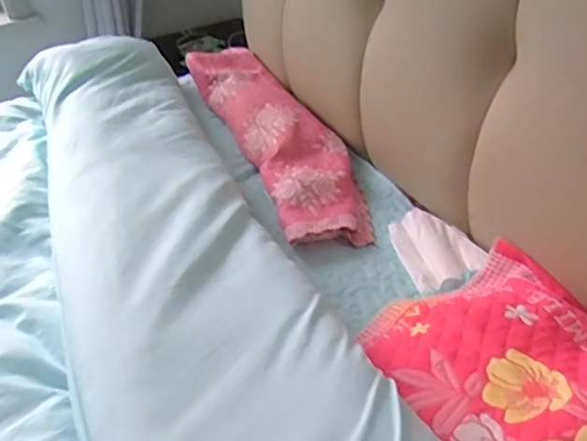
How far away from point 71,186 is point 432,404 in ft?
2.119

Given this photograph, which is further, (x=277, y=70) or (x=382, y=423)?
(x=277, y=70)

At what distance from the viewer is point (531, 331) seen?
30.45 inches

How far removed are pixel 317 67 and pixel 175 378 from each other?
32.87 inches

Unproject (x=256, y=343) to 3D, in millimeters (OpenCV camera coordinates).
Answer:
(-39, 129, 657)

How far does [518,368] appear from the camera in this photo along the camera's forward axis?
28.33 inches

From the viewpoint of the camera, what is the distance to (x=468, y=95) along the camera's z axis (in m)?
0.950

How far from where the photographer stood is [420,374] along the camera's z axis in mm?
738

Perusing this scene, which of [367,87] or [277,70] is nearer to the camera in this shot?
[367,87]

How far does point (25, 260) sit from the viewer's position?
38.27 inches

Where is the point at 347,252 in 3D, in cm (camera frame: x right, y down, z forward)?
(9.0, 5.4, 104.5)

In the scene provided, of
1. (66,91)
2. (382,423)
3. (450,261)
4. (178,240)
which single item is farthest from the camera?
(66,91)

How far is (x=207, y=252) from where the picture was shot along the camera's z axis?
0.812 meters

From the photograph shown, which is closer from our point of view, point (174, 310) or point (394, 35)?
point (174, 310)

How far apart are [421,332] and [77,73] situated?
0.895 m

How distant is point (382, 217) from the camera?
1128mm

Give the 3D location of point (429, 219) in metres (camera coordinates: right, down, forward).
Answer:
(0.227, -0.002, 1.047)

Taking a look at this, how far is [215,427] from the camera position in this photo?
56.9 centimetres

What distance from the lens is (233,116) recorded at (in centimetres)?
133.9

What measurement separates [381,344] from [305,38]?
2.334ft

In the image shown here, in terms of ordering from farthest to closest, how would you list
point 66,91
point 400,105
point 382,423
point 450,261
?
point 66,91 > point 400,105 > point 450,261 > point 382,423

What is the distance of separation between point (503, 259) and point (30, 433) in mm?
664

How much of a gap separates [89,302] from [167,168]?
0.331m
